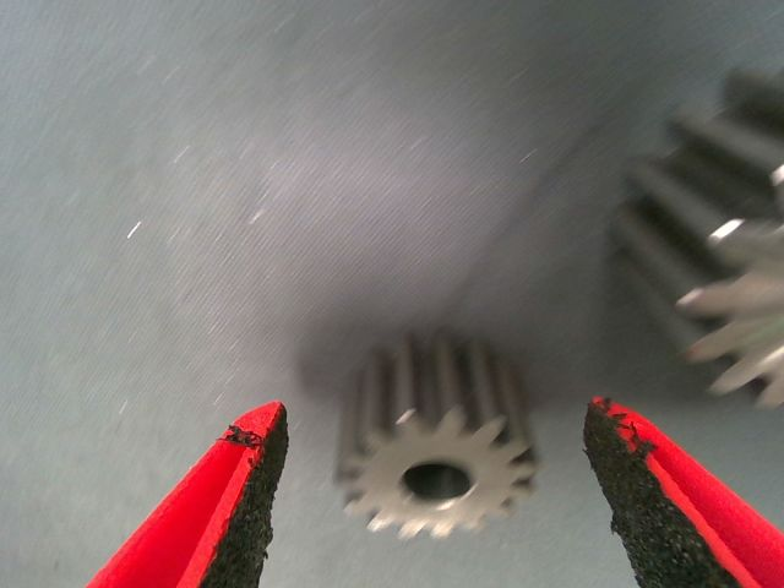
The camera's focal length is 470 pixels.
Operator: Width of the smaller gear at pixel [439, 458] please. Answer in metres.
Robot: Something like 0.039 metres.
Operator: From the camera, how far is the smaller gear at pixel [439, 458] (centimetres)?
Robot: That's 8.9 centimetres.
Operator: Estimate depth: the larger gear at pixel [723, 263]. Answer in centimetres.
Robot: 6.6 centimetres from the camera.
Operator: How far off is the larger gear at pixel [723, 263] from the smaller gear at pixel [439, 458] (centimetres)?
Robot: Close to 5.7 centimetres.
